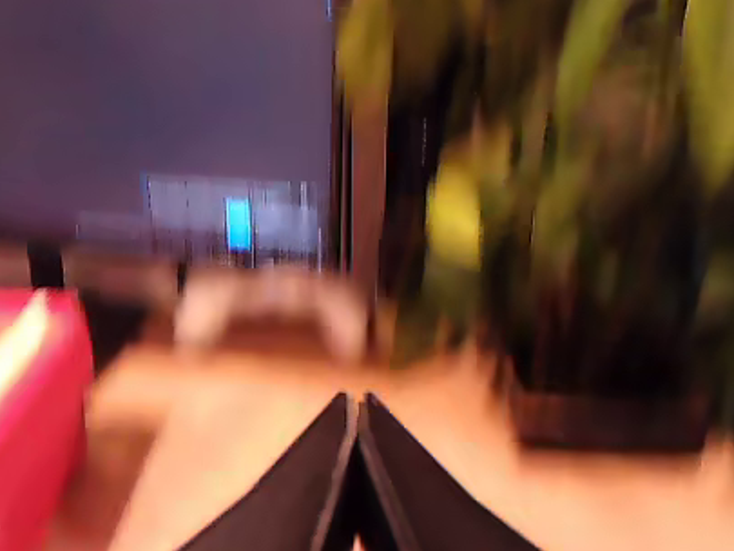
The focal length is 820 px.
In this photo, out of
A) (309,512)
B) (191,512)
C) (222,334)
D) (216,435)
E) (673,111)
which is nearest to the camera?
(309,512)

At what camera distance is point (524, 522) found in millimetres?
492

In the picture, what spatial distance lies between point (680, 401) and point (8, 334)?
16.36 inches

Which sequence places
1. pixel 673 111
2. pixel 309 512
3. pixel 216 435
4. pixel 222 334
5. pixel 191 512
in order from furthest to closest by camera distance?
pixel 222 334 → pixel 216 435 → pixel 191 512 → pixel 673 111 → pixel 309 512

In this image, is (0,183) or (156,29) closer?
(156,29)

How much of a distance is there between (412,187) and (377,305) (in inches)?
4.01

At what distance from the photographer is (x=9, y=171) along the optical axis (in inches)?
21.56

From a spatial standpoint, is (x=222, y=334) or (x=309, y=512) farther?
(x=222, y=334)

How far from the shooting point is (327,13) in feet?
1.56

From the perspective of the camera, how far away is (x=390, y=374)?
2.083 ft

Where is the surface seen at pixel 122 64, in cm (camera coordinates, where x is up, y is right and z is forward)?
(13.2, -15.2, 50.5)

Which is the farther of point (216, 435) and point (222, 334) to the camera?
point (222, 334)

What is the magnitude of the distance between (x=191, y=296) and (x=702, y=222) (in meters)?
0.39

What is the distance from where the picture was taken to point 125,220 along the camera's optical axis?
0.55m

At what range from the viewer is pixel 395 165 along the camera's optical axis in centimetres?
60.9

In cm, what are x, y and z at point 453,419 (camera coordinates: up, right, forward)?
(-10.1, 6.1, 58.3)

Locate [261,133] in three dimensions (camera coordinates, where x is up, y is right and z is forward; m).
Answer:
(0.089, -0.066, 0.509)

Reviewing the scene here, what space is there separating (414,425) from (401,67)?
0.24m

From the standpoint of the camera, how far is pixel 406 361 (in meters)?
0.63

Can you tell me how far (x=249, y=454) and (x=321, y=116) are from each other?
0.739 ft

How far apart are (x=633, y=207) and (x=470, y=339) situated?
0.794 ft

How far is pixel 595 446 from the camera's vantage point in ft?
1.77

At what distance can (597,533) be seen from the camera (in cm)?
48.6
